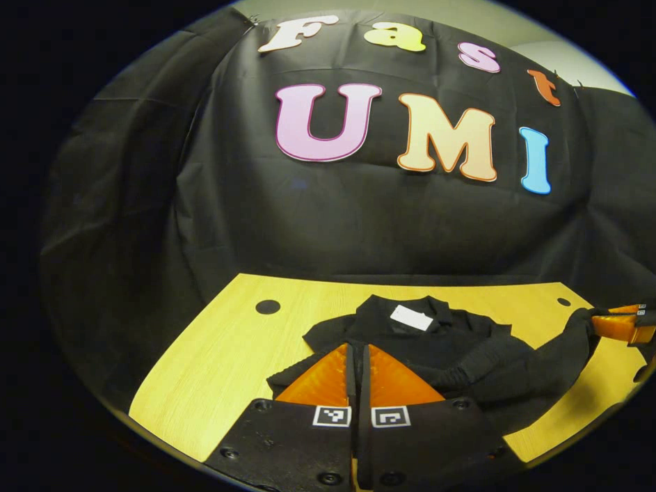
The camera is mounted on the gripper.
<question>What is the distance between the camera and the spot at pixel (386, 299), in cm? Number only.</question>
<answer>43.7</answer>
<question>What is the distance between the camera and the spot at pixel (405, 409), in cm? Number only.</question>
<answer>5.7</answer>
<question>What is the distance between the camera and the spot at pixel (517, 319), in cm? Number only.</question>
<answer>34.1</answer>
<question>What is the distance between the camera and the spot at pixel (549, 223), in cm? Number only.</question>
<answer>48.2</answer>
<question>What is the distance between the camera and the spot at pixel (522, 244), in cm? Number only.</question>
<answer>52.6</answer>
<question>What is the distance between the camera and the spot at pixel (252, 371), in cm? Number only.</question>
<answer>23.9</answer>
